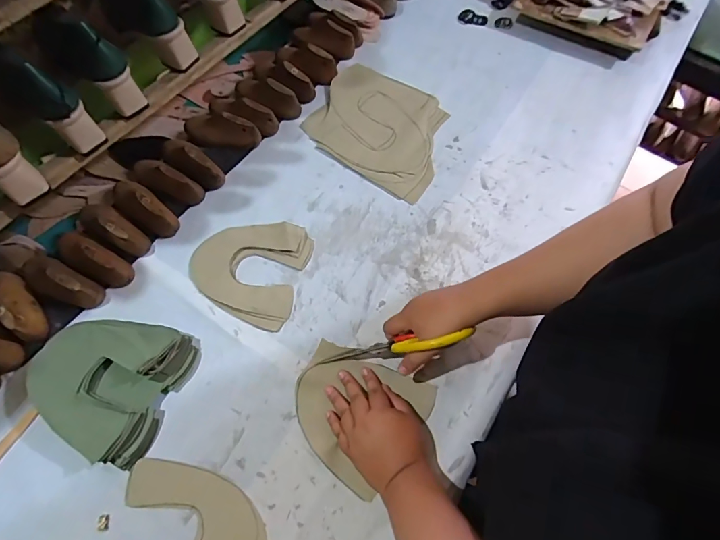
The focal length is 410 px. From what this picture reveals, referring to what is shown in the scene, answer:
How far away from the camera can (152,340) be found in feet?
1.830

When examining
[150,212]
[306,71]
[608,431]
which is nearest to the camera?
[608,431]

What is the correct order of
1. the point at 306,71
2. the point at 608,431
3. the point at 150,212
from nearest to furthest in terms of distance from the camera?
the point at 608,431
the point at 150,212
the point at 306,71

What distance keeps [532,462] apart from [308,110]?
0.702 meters

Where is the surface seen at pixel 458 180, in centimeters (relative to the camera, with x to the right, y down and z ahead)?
(16.8, -15.3, 69.6)

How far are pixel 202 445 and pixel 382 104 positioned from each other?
63.2 centimetres

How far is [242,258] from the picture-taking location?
634 mm

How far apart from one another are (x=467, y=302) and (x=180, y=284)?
16.64 inches

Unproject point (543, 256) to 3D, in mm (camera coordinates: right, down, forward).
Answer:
(204, -15, 453)

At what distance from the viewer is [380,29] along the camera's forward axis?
2.824 ft

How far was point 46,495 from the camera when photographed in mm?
508

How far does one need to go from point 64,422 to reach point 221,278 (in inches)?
10.18

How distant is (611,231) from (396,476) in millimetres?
350

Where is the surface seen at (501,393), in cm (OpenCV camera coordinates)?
(18.7, 16.3, 53.9)

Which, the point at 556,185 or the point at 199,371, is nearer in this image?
the point at 199,371

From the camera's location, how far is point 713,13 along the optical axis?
1063 mm

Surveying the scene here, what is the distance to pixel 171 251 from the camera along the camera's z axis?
2.143 ft

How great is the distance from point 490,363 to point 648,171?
1246 mm

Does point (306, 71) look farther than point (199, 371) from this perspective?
Yes

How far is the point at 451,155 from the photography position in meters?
0.718

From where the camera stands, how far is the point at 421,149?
72.1cm

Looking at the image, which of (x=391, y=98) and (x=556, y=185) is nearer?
(x=556, y=185)

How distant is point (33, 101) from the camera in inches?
21.02
